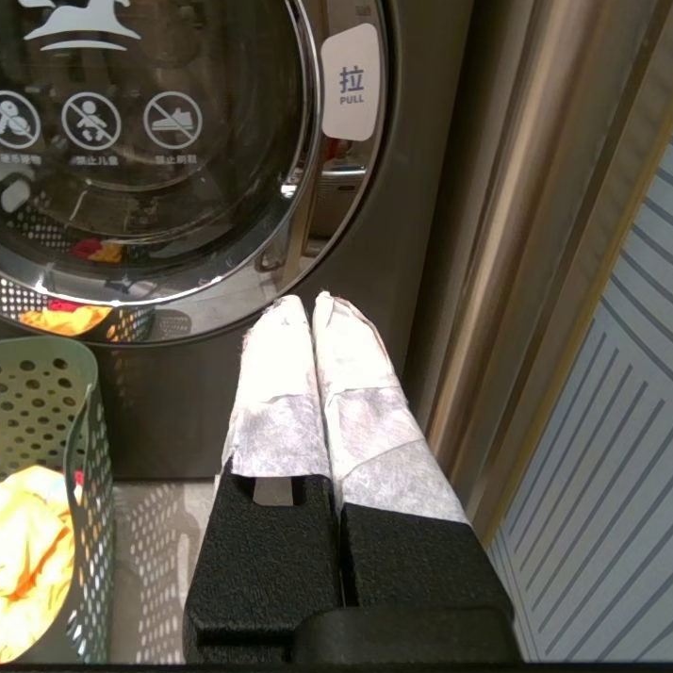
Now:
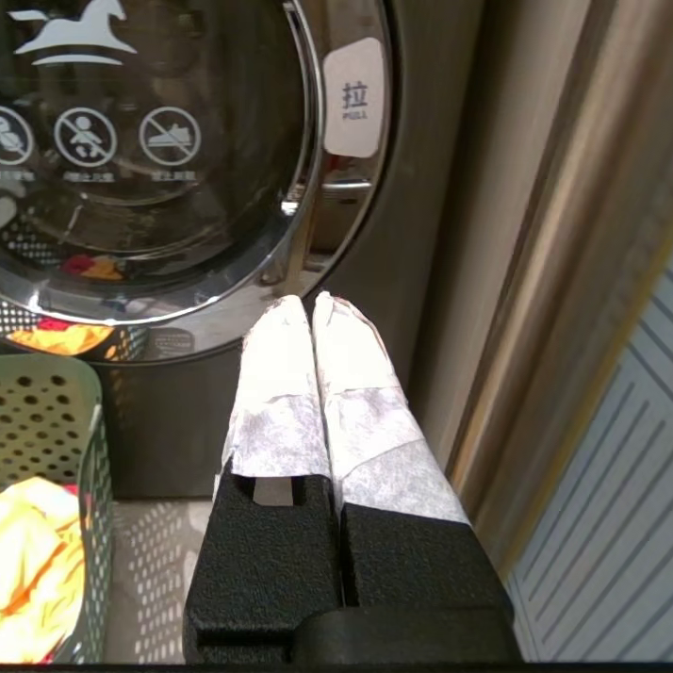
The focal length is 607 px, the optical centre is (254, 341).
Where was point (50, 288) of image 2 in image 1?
[56, 271]
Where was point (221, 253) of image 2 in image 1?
[223, 236]
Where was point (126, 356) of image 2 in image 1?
[126, 337]
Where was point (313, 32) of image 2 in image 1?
[311, 18]
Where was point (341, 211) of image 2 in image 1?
[338, 197]
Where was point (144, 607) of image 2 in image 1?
[145, 588]
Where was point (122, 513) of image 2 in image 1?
[123, 496]
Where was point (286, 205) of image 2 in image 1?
[285, 189]
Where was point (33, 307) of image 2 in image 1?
[41, 290]
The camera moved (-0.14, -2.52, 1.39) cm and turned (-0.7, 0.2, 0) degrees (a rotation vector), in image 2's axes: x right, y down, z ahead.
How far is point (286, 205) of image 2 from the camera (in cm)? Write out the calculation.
Match in image 1: (285, 189)
Lens distortion: small
With the camera's turn undone = (285, 189) rotated by (0.7, -0.2, 0) degrees = (283, 181)
Parallax in y = 181 - 205 = -24 px
Pixels from centre = 181 - 341 = -160 px
Depth = (focal length · move down - pixels from centre · move ahead) / parallax = (607 · (-2.52) - (-160) · 1.39) / (-24) = (-1529.64 - (-222.4)) / (-24) = -1307.24 / (-24) = 54.5 cm
